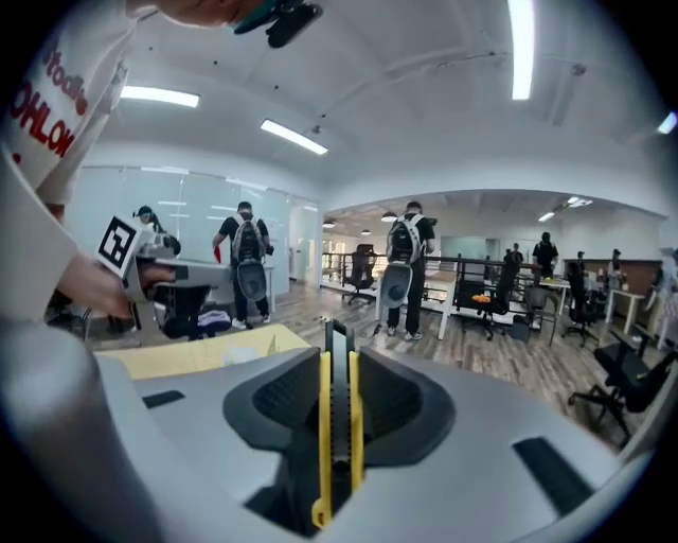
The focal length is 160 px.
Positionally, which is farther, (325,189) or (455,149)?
(325,189)

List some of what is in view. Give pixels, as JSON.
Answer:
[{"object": "cutter", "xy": [337, 424]}]

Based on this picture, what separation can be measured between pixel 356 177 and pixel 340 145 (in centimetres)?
85.0

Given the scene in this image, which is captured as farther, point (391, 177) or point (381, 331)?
point (391, 177)

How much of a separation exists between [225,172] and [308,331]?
326.5cm

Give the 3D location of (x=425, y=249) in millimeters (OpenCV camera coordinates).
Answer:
(906, -206, 1544)

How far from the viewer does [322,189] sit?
161.65 inches

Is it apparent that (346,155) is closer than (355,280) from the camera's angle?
No

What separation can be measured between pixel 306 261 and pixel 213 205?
2467mm

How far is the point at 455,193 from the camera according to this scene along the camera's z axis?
227.8 centimetres

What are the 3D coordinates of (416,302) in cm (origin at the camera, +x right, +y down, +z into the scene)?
(84.2, 35.7, 160.1)

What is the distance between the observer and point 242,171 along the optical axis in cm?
266.4

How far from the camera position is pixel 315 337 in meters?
1.747

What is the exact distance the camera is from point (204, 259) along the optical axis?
7.870 feet

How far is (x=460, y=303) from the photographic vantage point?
224.2cm

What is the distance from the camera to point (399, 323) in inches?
82.96

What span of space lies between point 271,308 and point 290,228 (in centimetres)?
209.2

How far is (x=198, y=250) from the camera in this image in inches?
90.86
